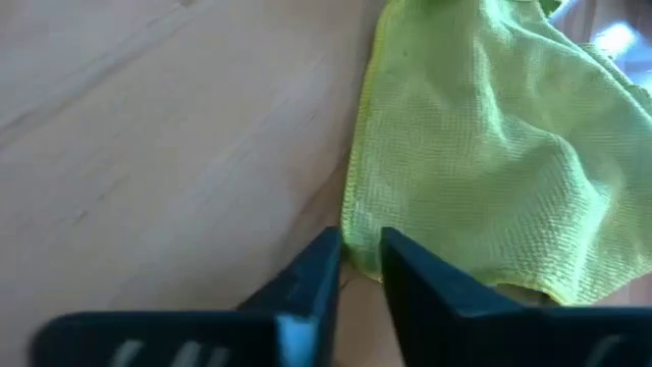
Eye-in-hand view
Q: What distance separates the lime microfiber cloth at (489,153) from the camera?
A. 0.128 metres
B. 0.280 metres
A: A
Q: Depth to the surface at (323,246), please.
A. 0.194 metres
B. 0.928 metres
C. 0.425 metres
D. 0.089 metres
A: D
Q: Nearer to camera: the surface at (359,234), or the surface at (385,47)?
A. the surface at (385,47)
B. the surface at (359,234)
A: B
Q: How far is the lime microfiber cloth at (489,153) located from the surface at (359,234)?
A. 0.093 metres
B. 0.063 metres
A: B
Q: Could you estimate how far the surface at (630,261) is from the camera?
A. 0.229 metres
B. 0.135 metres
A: B
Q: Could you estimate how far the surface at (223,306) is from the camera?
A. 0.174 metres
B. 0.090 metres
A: B
